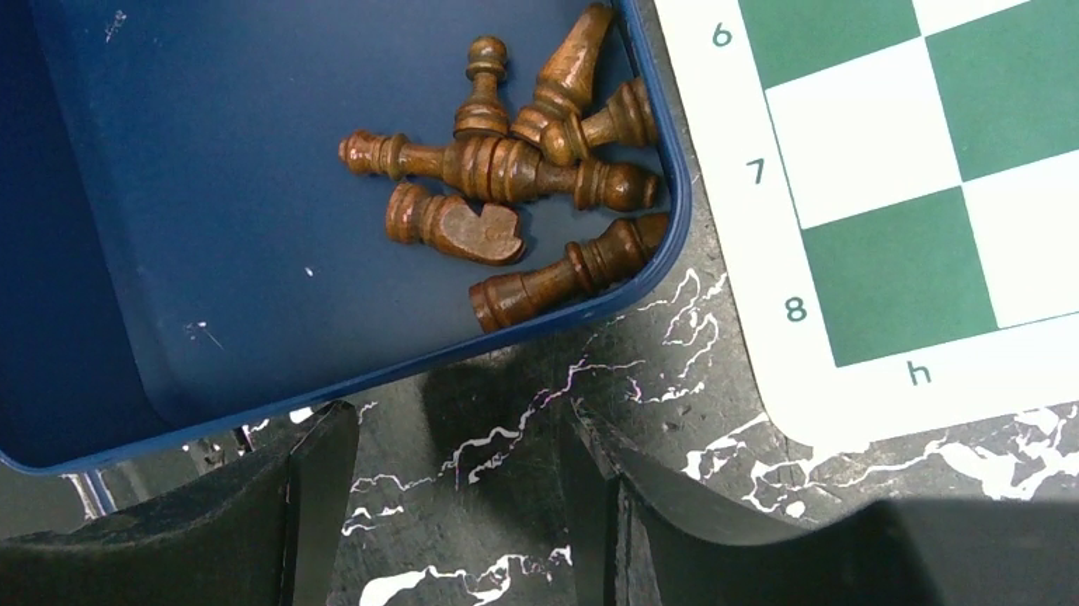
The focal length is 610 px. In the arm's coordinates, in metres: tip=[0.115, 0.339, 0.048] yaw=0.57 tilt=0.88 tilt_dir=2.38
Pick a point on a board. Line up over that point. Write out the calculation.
Board: at (883, 119)
Going straight down, the gripper lands at: (489, 399)
Error right in the image ≈ 0.104 m
Error up in the image ≈ 0.073 m
Image right, in the arm's axes = (cos(yaw), sin(yaw)) = (cos(0.57), sin(0.57)) = (0.842, 0.540)
Image up, in the arm's axes = (-sin(yaw), cos(yaw)) = (-0.540, 0.842)
Move = error right × image right + error up × image up = 0.104 × (0.842, 0.540) + 0.073 × (-0.540, 0.842) = (0.048, 0.118) m
New position = tip + move = (0.115, 0.339) + (0.048, 0.118) = (0.163, 0.457) m
Distance to move = √(0.048² + 0.118²) = 0.127 m
Lined up before the move (within 0.02 m)? 0.127 ≥ 0.02, so no
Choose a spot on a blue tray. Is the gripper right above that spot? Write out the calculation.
Blue tray: at (184, 293)
Going straight down, the gripper lands at: (489, 399)
Error right in the image ≈ -0.104 m
Error up in the image ≈ 0.034 m
Image right, in the arm's axes = (cos(yaw), sin(yaw)) = (cos(0.57), sin(0.57)) = (0.842, 0.540)
Image up, in the arm's axes = (-sin(yaw), cos(yaw)) = (-0.540, 0.842)
Move = error right × image right + error up × image up = -0.104 × (0.842, 0.540) + 0.034 × (-0.540, 0.842) = (-0.106, -0.028) m
New position = tip + move = (0.115, 0.339) + (-0.106, -0.028) = (0.009, 0.311) m
Distance to move = √((-0.106)² + (-0.028)²) = 0.110 m
Lined up (within 0.02 m)? 0.110 ≥ 0.02, so no
